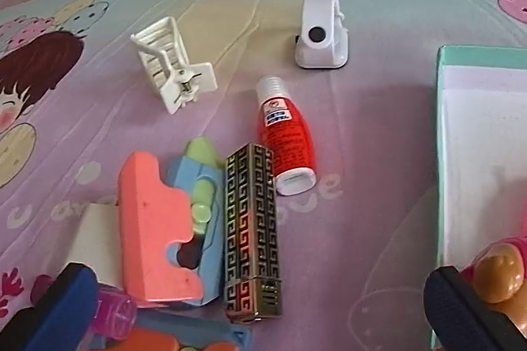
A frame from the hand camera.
Drag the white clip horizontally toward the nearest side edge of the frame. Which of its sides is at the front, left or right? left
If every pixel's x is replaced by image width minus x, does the white clip then sit to the right or left of the patterned lighter? right
